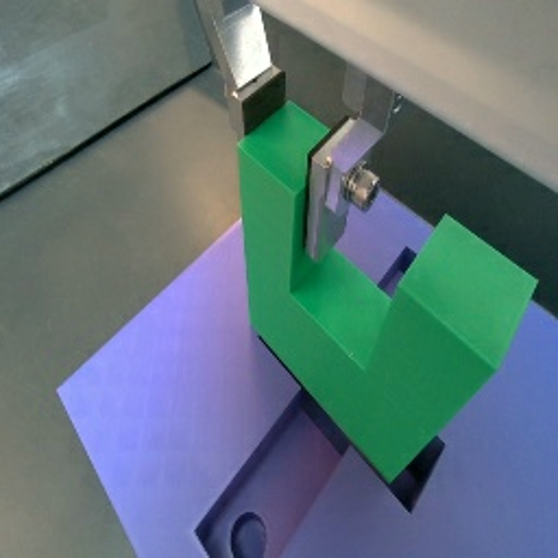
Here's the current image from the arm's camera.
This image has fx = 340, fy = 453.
Is point x=258, y=445 more than 0.3 m from where the picture was taken? no
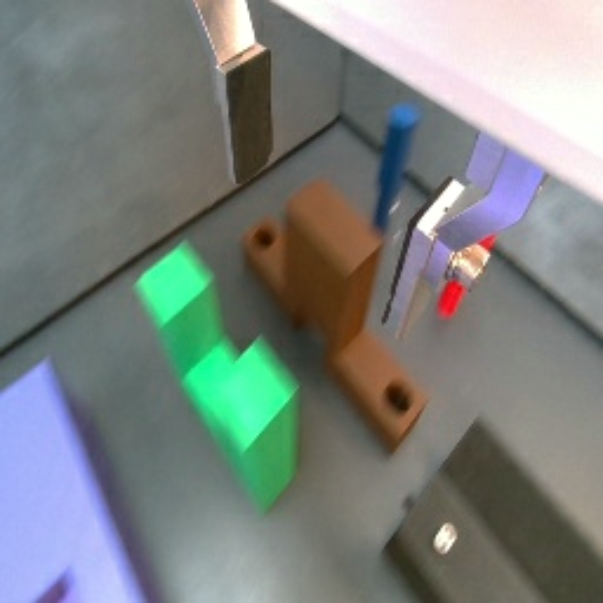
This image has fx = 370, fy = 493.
Is point x=338, y=307 more than 0.5 m from where the picture was taken? no
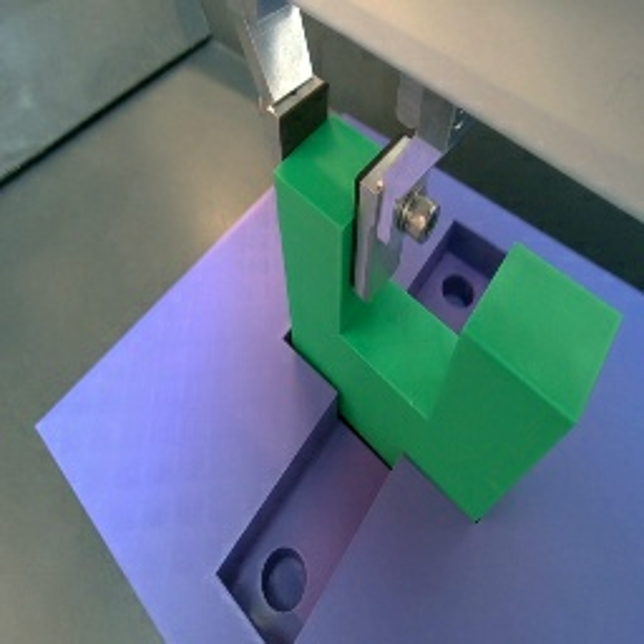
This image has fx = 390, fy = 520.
Is point x=451, y=84 more than 0.12 m from where the picture was taken? no
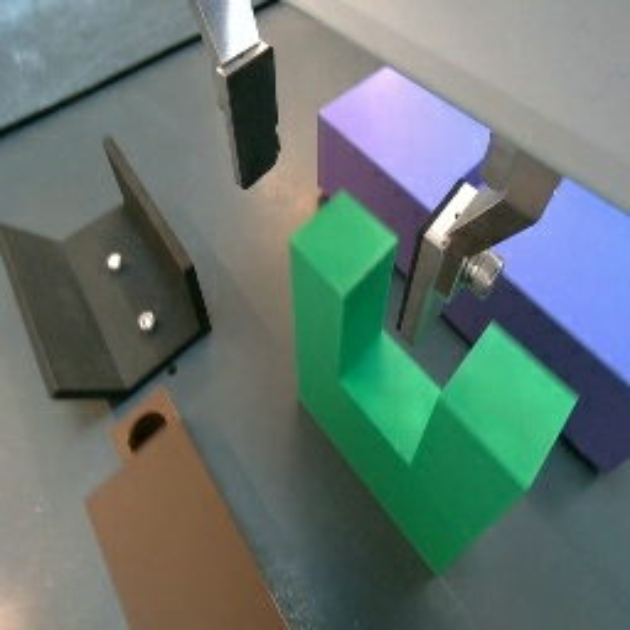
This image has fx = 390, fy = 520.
Is point x=195, y=232 more than 0.1 m from where the picture was taken? yes
